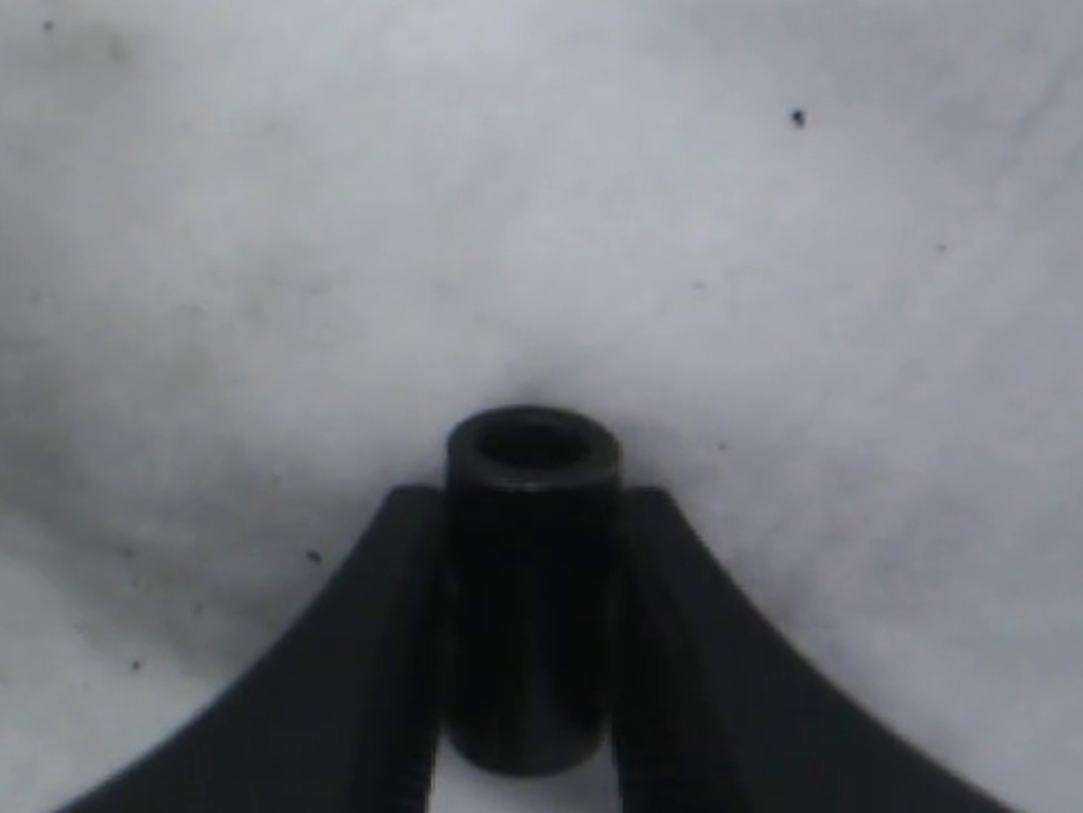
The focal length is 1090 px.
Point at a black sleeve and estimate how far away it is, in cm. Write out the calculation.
Pixel: (528, 604)
Endpoints: (533, 407), (533, 776)
Size in the image = 776 − 407 = 369 px
Actual size ≈ 3.6 cm
Depth = focal length × actual size ÷ size in the image = 1090 × 3.6 ÷ 369 = 10.6 cm
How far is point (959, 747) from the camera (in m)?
0.127
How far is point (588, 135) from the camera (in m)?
0.110
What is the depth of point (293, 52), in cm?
10.9
